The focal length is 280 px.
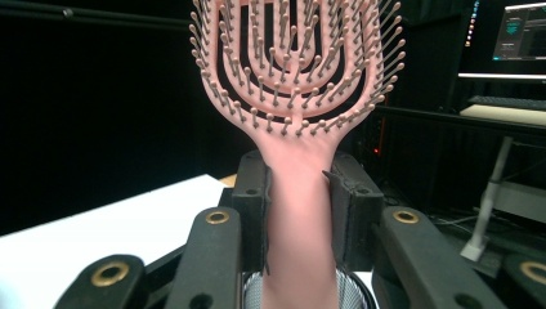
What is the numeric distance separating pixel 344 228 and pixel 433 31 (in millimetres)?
1588

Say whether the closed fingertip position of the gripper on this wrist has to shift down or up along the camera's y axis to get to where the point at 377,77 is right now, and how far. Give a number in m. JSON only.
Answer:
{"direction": "up", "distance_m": 0.031}

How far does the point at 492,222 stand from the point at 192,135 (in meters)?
1.781

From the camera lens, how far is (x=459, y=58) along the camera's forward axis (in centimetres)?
122.4

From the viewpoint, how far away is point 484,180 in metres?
1.465

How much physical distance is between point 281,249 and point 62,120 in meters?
1.087

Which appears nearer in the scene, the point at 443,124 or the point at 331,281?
the point at 331,281

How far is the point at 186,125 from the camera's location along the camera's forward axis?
1240 millimetres

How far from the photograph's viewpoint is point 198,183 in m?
0.562

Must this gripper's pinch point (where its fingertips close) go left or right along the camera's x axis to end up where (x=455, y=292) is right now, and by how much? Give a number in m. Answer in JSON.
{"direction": "right", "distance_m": 0.022}

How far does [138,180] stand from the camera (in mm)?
1150

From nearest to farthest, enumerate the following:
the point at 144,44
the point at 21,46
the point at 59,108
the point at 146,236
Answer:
the point at 146,236 < the point at 21,46 < the point at 59,108 < the point at 144,44

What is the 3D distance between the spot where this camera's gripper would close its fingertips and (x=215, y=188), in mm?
451

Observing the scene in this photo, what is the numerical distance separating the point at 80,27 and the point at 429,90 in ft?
4.828

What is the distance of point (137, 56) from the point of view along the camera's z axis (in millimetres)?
1021

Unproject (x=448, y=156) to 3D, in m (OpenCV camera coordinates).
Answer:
(0.953, 0.011, 1.505)

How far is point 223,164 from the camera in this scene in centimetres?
143.7

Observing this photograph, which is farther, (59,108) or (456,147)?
(456,147)

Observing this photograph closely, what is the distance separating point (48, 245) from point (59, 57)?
2.465ft

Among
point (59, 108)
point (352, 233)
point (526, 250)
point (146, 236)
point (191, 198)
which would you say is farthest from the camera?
point (526, 250)

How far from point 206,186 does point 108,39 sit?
2.411ft

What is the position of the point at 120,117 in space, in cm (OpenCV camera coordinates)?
(-56.5, -13.6, 103.6)

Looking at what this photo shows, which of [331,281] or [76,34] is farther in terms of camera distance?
[76,34]

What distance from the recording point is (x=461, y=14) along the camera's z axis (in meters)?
1.185

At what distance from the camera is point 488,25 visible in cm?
116.6

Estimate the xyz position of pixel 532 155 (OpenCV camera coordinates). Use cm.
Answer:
(113.0, 0.4, 120.9)

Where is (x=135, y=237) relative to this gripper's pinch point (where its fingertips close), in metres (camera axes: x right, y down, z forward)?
(-0.201, 0.110, 0.279)
